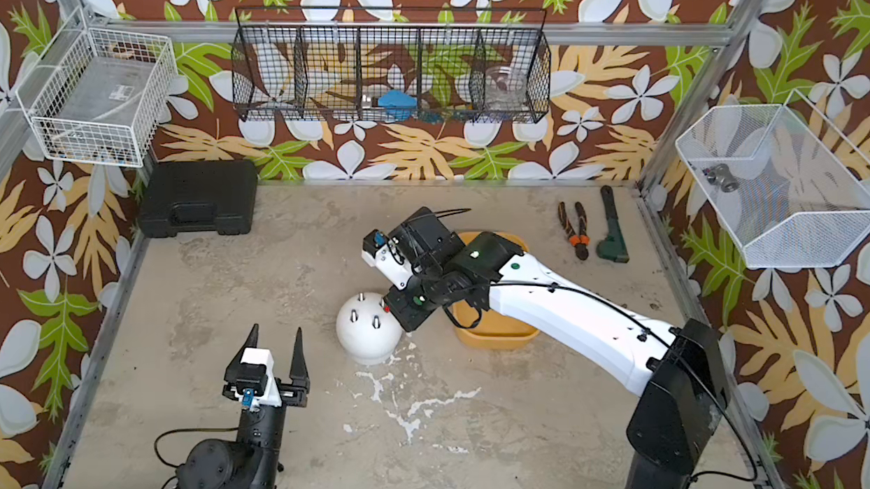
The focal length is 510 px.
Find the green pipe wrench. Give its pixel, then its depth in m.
(613, 247), 1.102 m
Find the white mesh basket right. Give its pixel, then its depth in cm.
(746, 158), 91.6 cm
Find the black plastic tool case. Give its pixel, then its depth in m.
(204, 196), 1.206 m
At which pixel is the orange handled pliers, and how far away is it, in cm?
(580, 241), 110.8 cm
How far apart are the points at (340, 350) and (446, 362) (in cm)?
19.9
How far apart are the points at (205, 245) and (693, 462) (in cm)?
94.1
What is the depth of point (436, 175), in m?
1.256
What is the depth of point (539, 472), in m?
0.827
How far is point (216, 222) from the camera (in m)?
1.089
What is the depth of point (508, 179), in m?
1.270
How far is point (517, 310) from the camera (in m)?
0.558
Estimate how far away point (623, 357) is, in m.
0.481
